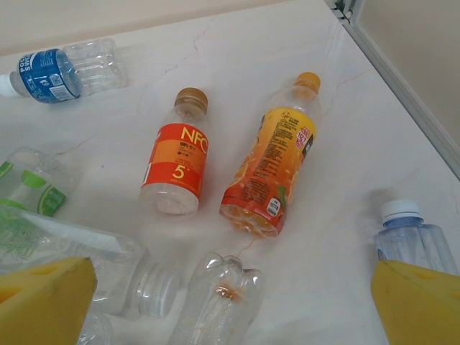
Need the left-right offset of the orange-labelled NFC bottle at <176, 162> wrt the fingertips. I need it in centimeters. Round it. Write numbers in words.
Left five centimetres.
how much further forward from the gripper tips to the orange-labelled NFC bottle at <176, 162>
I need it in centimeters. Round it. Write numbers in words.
Eighteen centimetres.
